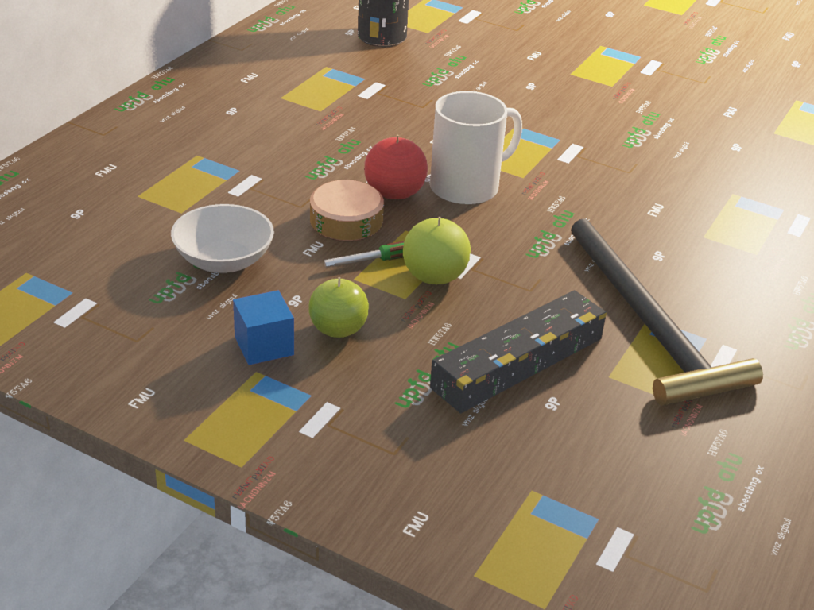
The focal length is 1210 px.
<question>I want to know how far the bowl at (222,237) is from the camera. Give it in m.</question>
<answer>1.37</answer>
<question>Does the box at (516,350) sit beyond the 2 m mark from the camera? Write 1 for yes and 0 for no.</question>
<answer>0</answer>
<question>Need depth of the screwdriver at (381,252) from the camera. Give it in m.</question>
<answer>1.35</answer>
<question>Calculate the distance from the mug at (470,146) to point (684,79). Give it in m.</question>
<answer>0.50</answer>
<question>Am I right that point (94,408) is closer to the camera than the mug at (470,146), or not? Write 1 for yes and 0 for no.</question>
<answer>1</answer>
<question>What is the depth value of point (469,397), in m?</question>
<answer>1.16</answer>
